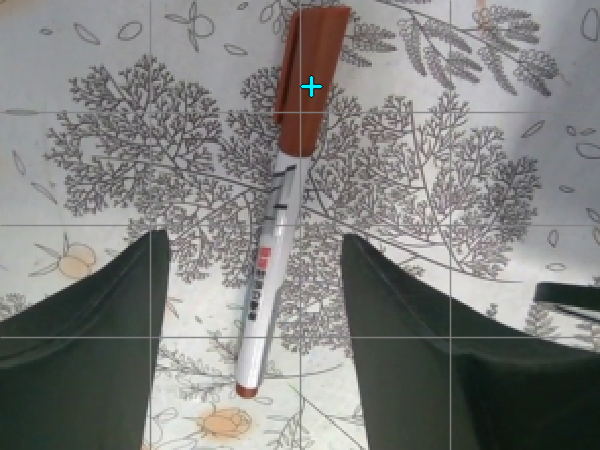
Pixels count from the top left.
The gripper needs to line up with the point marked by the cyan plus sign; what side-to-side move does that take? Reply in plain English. Taken left-right from the claw, the point marked by the cyan plus sign is located 1.5 cm to the right.
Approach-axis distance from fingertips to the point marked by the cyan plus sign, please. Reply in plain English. Moving straight along its axis, the tool tip reaches the level of the point marked by the cyan plus sign after 2.3 cm.
